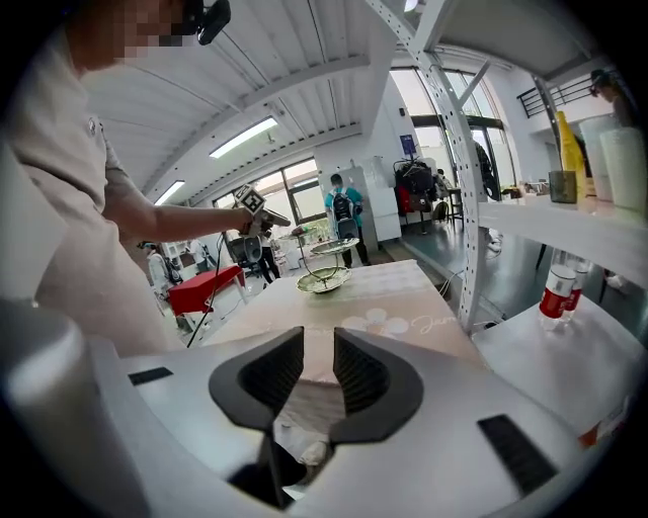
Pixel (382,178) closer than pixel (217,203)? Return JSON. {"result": true}
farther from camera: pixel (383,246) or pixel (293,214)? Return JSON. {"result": "pixel (293,214)"}
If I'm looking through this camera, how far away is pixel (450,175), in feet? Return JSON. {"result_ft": 9.7}
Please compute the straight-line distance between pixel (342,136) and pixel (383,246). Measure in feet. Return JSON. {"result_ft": 8.6}
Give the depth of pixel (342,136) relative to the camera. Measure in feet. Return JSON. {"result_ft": 9.6}
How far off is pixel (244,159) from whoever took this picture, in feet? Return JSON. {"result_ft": 10.3}
